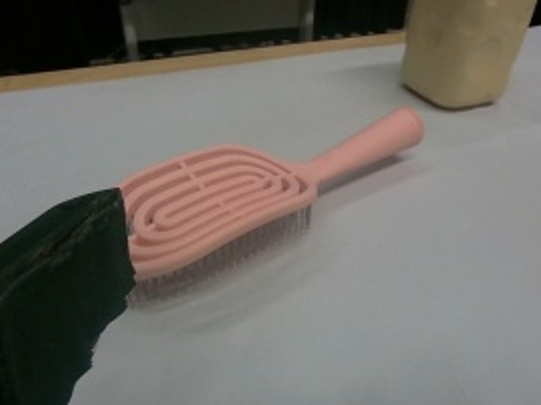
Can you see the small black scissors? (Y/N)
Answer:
N
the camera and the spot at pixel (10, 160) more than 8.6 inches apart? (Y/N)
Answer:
Y
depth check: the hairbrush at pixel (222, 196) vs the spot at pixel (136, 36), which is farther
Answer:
spot at pixel (136, 36)
